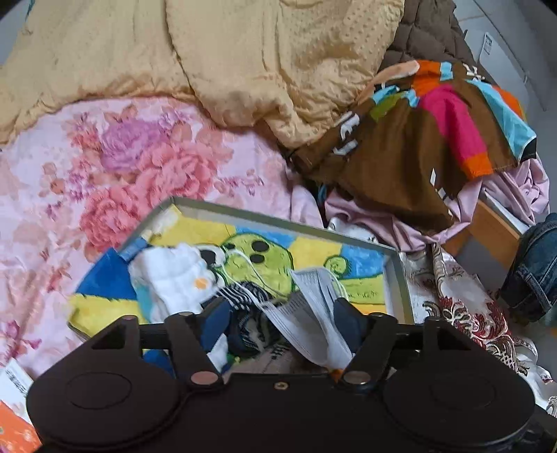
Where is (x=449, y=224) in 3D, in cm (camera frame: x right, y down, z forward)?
(24.2, -2.4, 32.1)

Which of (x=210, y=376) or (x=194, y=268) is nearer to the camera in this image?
(x=210, y=376)

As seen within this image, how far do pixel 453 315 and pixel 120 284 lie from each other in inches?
15.19

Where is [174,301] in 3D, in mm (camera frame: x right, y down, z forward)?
(-86, 49, 192)

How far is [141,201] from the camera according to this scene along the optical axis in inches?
14.81

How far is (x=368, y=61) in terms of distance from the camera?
0.431 meters

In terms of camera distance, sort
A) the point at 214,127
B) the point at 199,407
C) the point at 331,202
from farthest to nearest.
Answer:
the point at 214,127 → the point at 331,202 → the point at 199,407

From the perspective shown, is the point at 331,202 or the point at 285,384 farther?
the point at 331,202

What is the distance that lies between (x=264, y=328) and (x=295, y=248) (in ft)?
0.499

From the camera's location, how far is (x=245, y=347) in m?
0.222

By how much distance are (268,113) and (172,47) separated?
1.037 feet

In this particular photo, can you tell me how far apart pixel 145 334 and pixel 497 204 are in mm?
486

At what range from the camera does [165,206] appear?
354mm

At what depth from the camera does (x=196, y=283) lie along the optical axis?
215 millimetres

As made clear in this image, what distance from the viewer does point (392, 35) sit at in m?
0.408

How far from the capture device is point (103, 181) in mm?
350

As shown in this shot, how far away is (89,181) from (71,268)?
0.169m

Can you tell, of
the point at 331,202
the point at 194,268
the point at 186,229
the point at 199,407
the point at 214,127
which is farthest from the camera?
the point at 214,127

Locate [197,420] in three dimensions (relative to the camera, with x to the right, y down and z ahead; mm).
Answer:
(-18, 39, 45)

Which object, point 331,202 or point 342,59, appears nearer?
point 331,202

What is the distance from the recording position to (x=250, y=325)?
22.3 centimetres

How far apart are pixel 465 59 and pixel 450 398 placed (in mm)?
881

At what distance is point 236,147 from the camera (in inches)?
18.57
